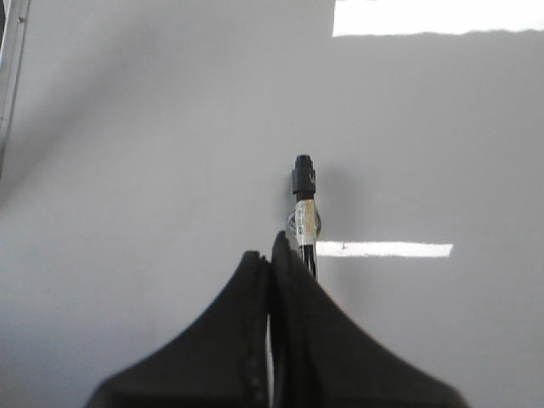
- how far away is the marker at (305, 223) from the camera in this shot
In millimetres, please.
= 357
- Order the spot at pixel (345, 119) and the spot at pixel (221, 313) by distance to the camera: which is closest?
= spot at pixel (221, 313)
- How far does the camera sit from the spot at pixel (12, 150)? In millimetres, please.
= 408
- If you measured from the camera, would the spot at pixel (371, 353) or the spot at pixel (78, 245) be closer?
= spot at pixel (371, 353)
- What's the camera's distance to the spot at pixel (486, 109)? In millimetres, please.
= 405
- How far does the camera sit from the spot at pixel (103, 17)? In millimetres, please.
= 440
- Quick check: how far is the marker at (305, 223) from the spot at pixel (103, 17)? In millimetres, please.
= 304
